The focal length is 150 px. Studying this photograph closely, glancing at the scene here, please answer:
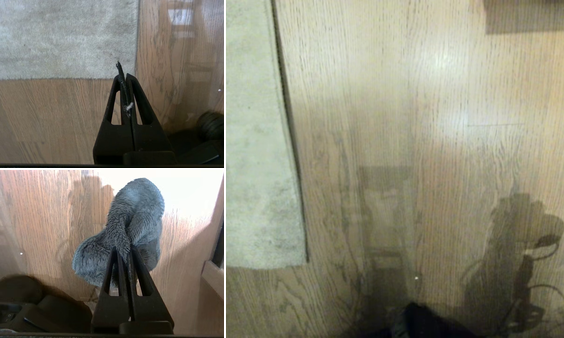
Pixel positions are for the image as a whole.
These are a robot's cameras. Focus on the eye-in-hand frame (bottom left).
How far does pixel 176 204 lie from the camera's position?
431 millimetres

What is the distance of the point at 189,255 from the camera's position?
1.635 ft

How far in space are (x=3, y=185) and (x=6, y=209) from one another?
0.065 m

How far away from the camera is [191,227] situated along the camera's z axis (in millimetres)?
459

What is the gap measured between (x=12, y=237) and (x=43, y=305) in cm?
24.4

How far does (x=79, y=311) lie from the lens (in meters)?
0.527

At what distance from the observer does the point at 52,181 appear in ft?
1.351

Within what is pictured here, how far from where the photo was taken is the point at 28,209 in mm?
444

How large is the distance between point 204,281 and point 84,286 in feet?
1.433

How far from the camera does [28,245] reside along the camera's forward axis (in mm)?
493

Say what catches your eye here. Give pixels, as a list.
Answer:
- fluffy grey-teal cloth (132, 221)

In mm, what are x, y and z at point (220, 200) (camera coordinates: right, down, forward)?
(308, -153, 424)

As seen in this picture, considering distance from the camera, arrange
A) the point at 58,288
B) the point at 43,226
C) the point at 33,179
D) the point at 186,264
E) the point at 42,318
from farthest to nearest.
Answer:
the point at 58,288 > the point at 186,264 > the point at 43,226 > the point at 33,179 > the point at 42,318

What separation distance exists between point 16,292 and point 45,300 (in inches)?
3.51

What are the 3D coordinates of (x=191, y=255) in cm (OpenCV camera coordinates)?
(26.1, 0.5, 49.8)

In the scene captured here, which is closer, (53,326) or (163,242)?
(53,326)

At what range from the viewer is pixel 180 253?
49.4 cm

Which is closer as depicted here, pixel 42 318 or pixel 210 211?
pixel 42 318
